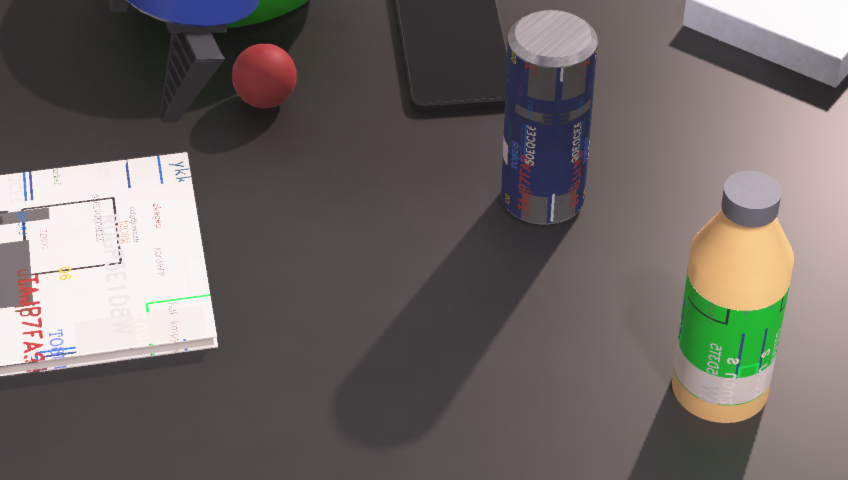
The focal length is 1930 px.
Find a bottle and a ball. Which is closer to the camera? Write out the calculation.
Bottle: at (734, 303), depth ≈ 103.0 cm
Ball: at (264, 75), depth ≈ 126.4 cm
Depths: 103.0 < 126.4
Answer: bottle
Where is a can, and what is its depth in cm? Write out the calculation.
Pixel: (547, 116)
Edge pixels: (505, 113), (590, 121)
Apparent size = √((590 − 505)² + (121 − 113)²) = 85 px
Physical size ≈ 5.1 cm
Depth = focal length × physical size / apparent size = 1930 × 5.1 / 85 = 115.8 cm
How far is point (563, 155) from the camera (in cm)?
117.0
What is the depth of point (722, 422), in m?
1.097
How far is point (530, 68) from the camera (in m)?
1.127
